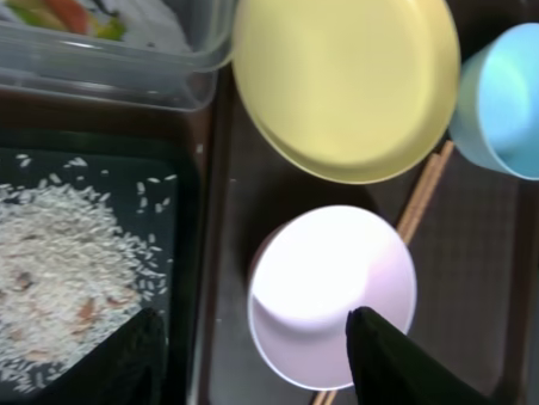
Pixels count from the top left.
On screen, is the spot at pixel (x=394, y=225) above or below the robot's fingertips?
The spot at pixel (x=394, y=225) appears above the robot's fingertips in the 2D image.
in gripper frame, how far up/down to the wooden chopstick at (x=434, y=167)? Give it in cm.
Shift 5.0 cm down.
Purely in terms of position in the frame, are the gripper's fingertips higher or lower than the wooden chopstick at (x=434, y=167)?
The gripper's fingertips are lower in the frame.
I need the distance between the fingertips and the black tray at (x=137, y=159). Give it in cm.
Estimated at 18.6 cm.
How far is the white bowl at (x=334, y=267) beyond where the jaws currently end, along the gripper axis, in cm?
17.0 cm along the approach axis.
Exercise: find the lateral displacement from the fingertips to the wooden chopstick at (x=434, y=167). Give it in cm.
Probably 14.9 cm to the right.
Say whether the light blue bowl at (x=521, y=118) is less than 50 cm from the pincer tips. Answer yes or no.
yes
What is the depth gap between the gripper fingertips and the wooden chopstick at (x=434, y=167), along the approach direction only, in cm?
Looks like 22.2 cm.
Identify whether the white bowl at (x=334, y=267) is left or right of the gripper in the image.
I'm going with right.
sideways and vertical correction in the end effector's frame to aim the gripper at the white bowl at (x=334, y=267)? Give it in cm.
Move the gripper 6.2 cm to the right and 11.0 cm down.
